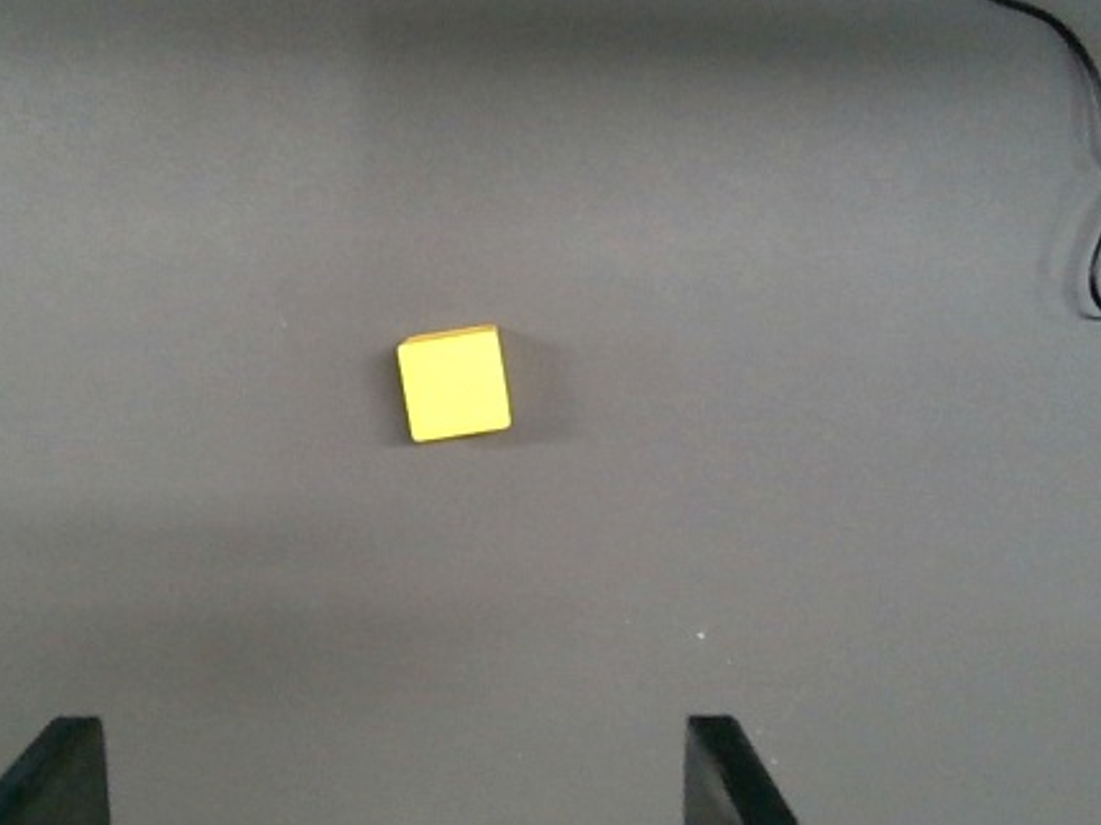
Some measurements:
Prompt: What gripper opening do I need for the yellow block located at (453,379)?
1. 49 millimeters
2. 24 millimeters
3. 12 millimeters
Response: 1

